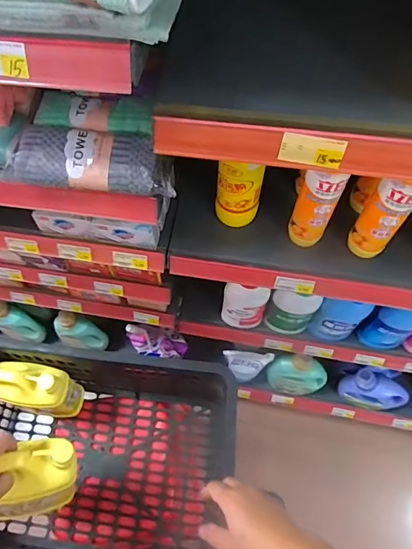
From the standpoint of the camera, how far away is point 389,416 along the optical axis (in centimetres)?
122.9

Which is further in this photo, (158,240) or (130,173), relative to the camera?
(158,240)

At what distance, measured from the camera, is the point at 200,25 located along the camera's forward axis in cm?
53.8

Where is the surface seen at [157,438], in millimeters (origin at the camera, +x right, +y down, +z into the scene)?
(-109, 355, 920)

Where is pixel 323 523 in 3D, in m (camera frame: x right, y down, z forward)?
(0.365, 0.782, 1.393)

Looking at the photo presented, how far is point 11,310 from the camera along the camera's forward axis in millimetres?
1161

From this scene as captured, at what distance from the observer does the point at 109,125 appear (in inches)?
20.07

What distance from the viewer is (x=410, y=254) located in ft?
2.254

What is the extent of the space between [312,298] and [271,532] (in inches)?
17.45

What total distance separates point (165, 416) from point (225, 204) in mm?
530

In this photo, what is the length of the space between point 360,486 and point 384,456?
12.3 centimetres

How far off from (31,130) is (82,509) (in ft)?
2.457

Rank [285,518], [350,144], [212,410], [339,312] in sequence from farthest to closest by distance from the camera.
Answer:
[212,410], [339,312], [285,518], [350,144]

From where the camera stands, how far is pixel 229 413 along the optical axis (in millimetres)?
692

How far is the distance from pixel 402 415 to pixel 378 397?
0.142m

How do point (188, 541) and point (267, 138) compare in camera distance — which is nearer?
point (267, 138)

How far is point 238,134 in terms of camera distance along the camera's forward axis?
41.0 centimetres

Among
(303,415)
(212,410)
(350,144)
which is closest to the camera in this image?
(350,144)

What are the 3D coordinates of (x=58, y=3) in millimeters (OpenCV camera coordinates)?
(-116, -212, 304)

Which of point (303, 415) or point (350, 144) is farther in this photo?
point (303, 415)

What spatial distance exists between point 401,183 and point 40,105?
1.558 ft

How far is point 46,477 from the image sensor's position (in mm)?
578

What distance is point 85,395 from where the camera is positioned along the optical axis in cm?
93.2
